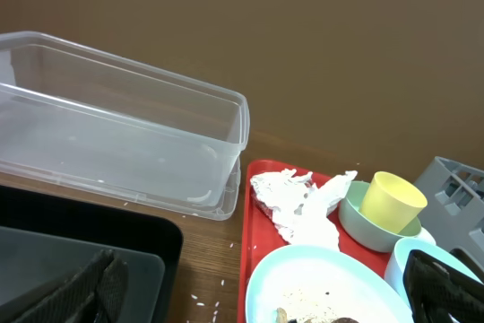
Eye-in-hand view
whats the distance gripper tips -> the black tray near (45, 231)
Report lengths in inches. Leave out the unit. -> 10.5
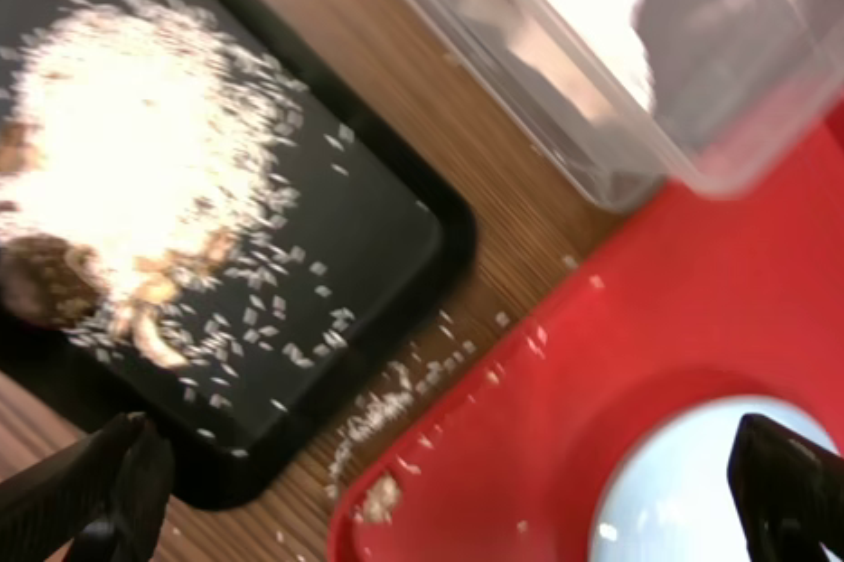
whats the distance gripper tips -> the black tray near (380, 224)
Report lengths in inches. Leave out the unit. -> 8.6
